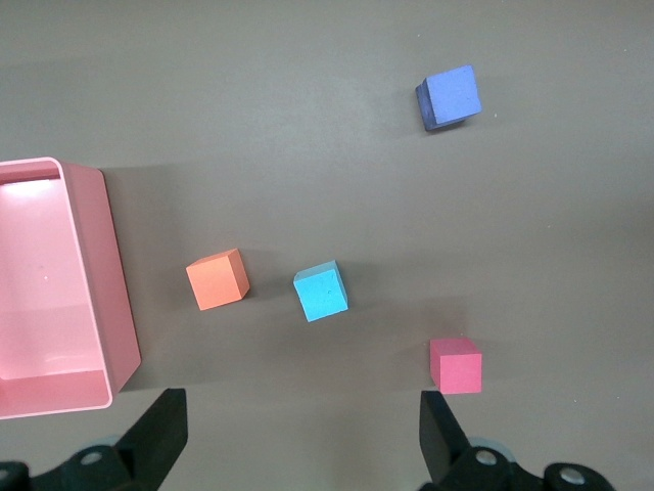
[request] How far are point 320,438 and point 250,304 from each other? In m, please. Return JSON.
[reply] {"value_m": 0.245}
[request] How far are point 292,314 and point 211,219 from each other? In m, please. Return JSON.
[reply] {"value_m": 0.184}
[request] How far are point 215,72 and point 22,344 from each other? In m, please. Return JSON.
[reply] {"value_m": 0.499}
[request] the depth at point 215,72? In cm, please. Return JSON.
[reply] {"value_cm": 53.5}
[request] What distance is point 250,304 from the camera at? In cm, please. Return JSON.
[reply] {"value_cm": 59.1}
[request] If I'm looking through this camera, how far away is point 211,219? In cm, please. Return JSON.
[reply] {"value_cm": 56.9}
